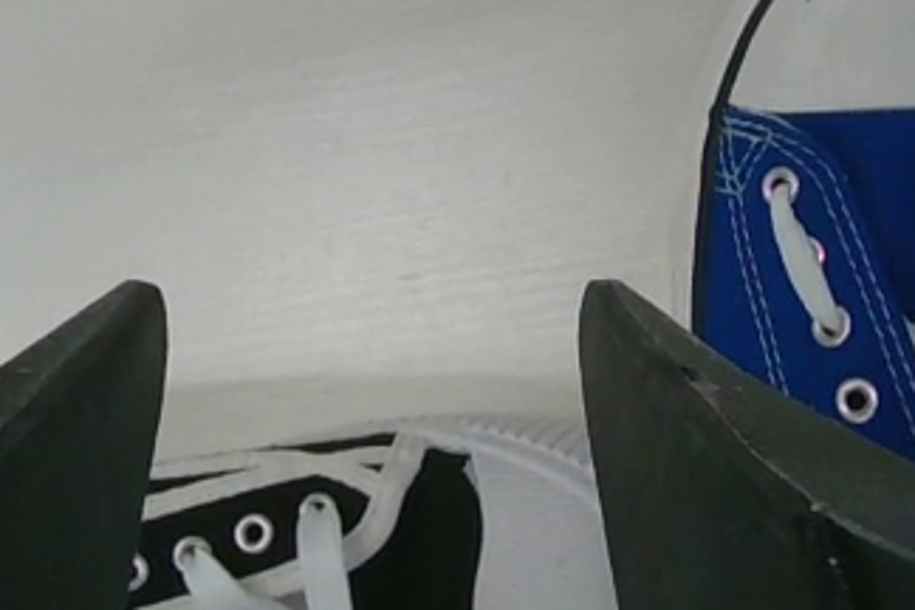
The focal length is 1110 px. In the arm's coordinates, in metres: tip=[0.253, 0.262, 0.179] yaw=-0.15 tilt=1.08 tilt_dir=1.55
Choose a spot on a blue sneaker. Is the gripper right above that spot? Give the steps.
Blue sneaker: pixel (879, 238)
Going straight down, the gripper lands at: (513, 349)
Error right in the picture ≈ 0.089 m
Error up in the picture ≈ 0.022 m
Picture right, in the arm's axes = (cos(yaw), sin(yaw)) = (cos(-0.15), sin(-0.15)) = (0.989, -0.149)
Picture up, in the arm's axes = (-sin(yaw), cos(yaw)) = (0.149, 0.989)
Move = error right · picture right + error up · picture up = 0.089 · (0.989, -0.149) + 0.022 · (0.149, 0.989) = (0.091, 0.008) m
New position = tip + move = (0.253, 0.262) + (0.091, 0.008) = (0.344, 0.270) m
Distance to move = √(0.091² + 0.008²) = 0.091 m
Lined up (within 0.02 m)? 0.091 ≥ 0.02, so no
